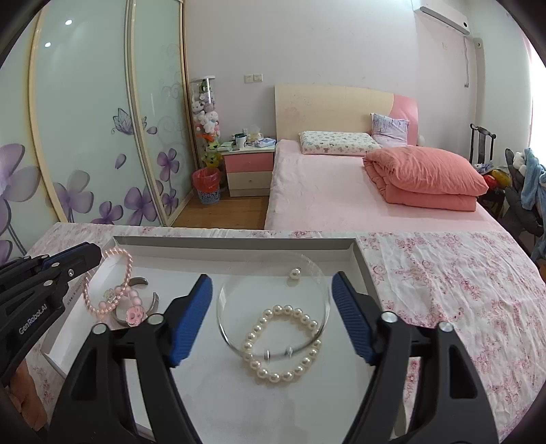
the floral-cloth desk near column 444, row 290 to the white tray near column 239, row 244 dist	0.254m
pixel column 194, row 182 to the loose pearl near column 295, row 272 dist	1.815m
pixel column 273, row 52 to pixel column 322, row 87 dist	0.577m
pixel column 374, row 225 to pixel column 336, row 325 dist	0.741m
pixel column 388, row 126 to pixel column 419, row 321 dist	1.995m
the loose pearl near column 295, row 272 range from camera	0.217m
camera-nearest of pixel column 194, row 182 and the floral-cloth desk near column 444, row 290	The floral-cloth desk near column 444, row 290
